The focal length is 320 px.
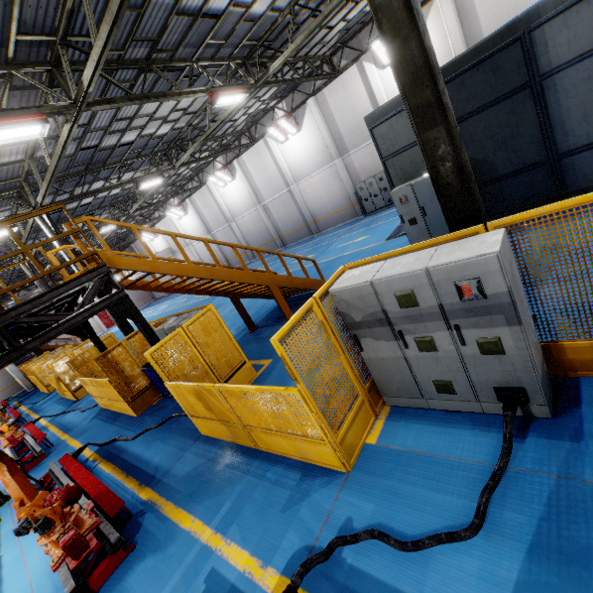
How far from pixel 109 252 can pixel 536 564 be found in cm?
795

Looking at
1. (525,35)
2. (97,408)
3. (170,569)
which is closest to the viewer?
(170,569)

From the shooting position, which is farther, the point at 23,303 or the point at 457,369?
the point at 23,303

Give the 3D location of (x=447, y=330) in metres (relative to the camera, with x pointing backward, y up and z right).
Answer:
(-3.81, -0.41, 1.80)

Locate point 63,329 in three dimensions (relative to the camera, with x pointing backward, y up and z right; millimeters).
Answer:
(-5764, -619, -4303)

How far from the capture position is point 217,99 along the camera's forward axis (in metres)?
11.6

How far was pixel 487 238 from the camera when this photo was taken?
347 cm

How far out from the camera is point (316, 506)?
4.10 m

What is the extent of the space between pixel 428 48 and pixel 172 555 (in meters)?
7.62

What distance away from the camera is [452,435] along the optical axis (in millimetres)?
4093

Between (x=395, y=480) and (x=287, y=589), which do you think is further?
(x=395, y=480)

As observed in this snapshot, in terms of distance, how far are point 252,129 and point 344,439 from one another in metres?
24.0

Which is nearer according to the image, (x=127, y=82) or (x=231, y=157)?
(x=127, y=82)

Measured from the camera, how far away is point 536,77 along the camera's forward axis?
24.9 feet

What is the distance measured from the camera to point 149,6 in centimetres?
806

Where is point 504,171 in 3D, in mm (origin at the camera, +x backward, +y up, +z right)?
(-8823, 3395, 5629)

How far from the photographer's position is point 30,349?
17.6ft

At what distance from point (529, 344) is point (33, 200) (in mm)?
17190

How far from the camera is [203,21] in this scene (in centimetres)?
972

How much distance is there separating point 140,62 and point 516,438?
12.9 m

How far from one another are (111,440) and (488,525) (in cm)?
933

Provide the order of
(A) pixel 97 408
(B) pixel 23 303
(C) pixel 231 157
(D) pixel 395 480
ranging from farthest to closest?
(C) pixel 231 157, (A) pixel 97 408, (B) pixel 23 303, (D) pixel 395 480

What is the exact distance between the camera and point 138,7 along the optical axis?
7908 millimetres
